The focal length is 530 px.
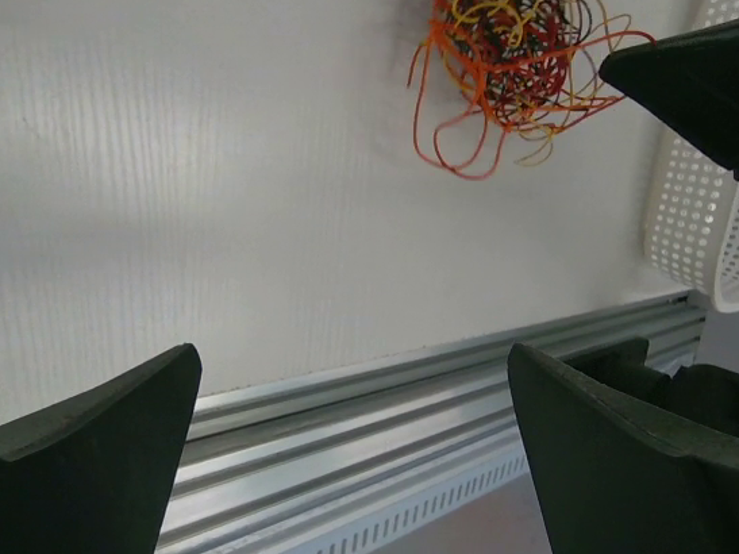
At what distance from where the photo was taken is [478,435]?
478 mm

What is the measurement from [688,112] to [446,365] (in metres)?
0.237

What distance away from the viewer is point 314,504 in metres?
0.364

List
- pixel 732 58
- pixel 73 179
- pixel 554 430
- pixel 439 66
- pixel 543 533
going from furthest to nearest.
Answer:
pixel 543 533 → pixel 439 66 → pixel 732 58 → pixel 73 179 → pixel 554 430

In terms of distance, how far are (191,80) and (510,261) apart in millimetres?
288

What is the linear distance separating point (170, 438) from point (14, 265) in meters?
0.141

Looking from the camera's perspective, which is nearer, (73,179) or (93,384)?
(73,179)

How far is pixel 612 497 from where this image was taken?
0.289 feet

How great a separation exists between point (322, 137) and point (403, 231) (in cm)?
8.9

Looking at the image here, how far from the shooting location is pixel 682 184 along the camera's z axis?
535mm

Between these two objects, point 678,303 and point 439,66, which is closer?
point 439,66

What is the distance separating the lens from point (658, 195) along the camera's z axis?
22.02 inches

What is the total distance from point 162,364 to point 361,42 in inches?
9.09

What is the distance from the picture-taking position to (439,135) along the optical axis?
0.348 m

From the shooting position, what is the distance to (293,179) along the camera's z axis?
0.288 m

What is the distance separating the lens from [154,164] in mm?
239

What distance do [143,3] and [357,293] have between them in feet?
0.634

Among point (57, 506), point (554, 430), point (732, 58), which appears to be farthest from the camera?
point (732, 58)

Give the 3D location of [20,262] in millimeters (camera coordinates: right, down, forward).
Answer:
(-145, -6, 215)

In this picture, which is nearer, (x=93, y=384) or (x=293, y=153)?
(x=93, y=384)

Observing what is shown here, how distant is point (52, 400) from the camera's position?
23.6cm

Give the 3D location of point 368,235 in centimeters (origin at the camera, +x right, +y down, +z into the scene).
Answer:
(-0.1, -2.6, 33.2)

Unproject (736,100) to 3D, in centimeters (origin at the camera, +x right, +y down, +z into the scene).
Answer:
(17.3, -8.3, 25.3)
